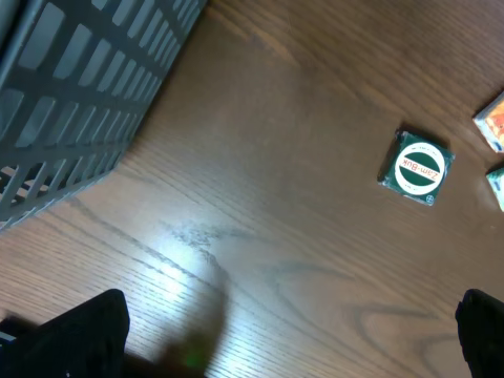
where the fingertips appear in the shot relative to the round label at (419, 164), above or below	below
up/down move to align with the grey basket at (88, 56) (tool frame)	up 2.3 inches
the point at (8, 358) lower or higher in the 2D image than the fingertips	lower
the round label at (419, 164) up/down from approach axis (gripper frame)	down 2.5 inches
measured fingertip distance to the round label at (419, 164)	12.1 inches
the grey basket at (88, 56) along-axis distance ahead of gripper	4.5 inches
